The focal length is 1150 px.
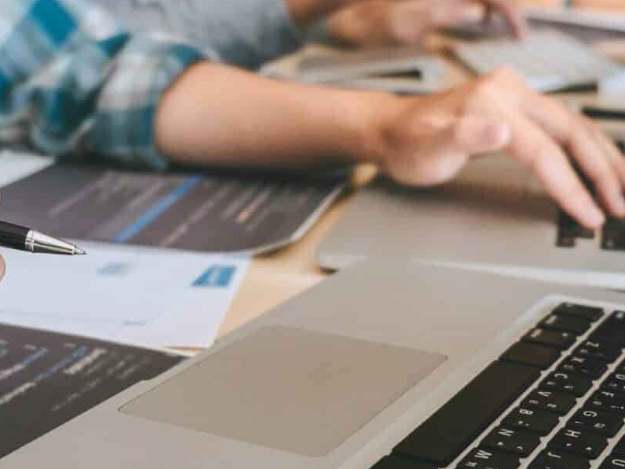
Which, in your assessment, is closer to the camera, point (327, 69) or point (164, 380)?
point (164, 380)

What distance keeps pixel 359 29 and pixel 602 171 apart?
71cm

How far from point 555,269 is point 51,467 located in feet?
1.24

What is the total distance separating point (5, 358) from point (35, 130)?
44 centimetres

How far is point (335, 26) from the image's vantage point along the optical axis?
149 cm

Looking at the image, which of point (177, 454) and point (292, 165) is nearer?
point (177, 454)

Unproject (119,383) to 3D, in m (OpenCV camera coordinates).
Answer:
(-0.09, 0.07, 0.54)

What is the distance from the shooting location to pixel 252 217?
81cm

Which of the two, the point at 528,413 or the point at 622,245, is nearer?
the point at 528,413

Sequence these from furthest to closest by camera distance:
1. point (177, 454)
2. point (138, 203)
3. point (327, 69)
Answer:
point (327, 69) > point (138, 203) > point (177, 454)

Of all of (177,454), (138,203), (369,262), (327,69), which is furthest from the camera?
(327,69)

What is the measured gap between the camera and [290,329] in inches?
22.5

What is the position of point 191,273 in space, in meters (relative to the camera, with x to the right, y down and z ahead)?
(-0.07, 0.02, 0.70)

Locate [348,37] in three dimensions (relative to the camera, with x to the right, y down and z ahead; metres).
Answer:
(0.04, -0.25, 1.48)

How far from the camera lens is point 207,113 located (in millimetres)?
925

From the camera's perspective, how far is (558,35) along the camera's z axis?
1548 mm

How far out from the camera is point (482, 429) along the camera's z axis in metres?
0.46

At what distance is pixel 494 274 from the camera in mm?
663

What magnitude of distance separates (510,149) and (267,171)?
215 millimetres

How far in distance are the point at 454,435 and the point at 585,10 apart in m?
1.86

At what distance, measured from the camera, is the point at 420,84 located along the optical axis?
125cm

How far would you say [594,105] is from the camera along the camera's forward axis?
3.92ft

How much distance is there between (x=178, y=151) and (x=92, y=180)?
8 centimetres
